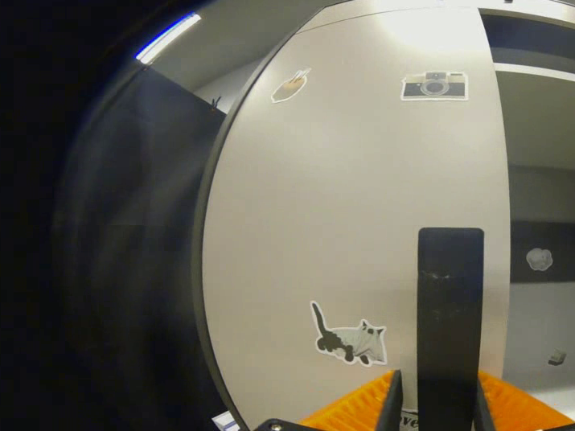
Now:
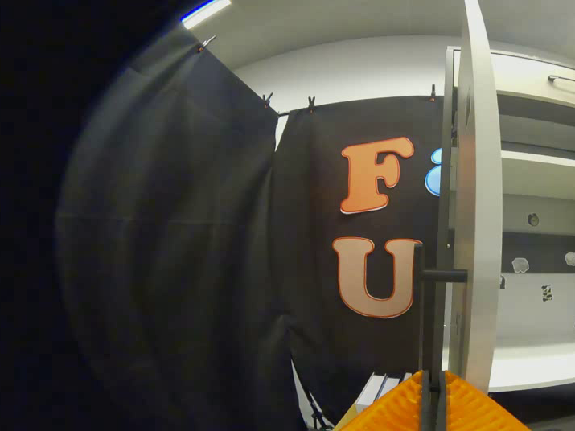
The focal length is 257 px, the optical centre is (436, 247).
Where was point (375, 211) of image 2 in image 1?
hidden
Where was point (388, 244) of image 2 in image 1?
hidden
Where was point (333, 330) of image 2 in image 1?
hidden
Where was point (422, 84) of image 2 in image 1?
hidden
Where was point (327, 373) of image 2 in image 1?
hidden
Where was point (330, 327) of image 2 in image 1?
hidden
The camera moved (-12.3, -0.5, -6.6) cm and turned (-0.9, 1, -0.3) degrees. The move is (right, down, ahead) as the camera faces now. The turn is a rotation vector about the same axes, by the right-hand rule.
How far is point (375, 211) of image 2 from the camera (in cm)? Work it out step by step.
Same point in image 1: hidden, so can't triangulate
Depth ≈ 37.5 cm
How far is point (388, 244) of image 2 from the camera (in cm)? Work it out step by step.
Same point in image 1: hidden, so can't triangulate
Depth ≈ 37.6 cm
